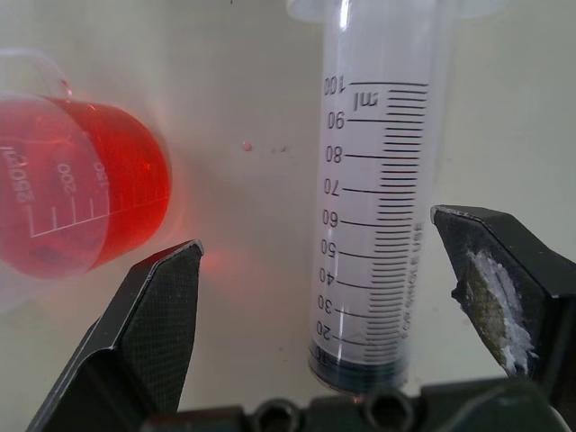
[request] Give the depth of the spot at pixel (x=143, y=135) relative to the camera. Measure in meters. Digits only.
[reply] 0.134
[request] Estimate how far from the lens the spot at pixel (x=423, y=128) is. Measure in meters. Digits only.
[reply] 0.091
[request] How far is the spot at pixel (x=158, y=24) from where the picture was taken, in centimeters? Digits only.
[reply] 13.1
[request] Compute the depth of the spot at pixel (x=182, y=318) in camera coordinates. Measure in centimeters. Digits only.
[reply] 8.4
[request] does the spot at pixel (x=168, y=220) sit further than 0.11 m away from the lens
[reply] Yes
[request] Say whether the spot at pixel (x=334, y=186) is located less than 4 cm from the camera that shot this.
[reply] No
